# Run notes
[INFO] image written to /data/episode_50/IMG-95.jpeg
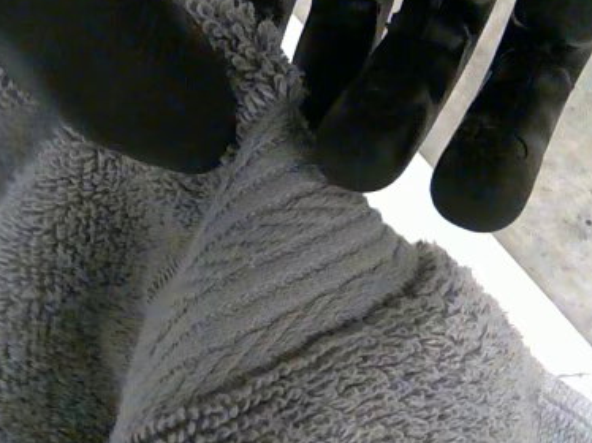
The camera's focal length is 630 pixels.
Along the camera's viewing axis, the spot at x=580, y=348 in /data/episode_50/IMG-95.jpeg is 23 inches out.
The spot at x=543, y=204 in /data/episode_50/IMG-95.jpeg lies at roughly 24 inches from the camera.
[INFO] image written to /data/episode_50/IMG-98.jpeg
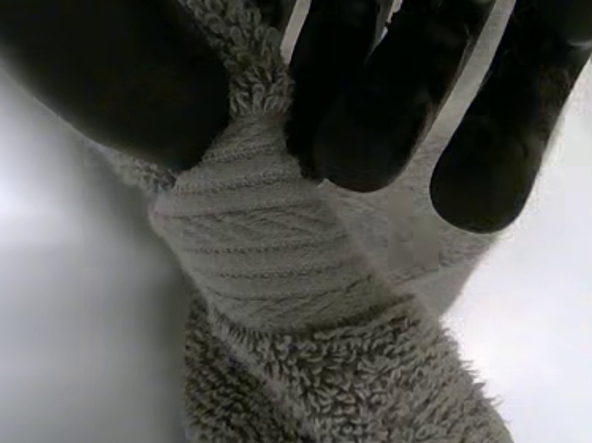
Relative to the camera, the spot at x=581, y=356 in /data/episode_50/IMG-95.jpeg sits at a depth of 22 inches.
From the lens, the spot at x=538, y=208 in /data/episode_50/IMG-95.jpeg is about 24 inches away.
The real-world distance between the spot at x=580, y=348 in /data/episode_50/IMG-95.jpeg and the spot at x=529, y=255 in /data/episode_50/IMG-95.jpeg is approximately 4 inches.
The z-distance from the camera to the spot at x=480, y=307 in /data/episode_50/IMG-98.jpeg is 12 inches.
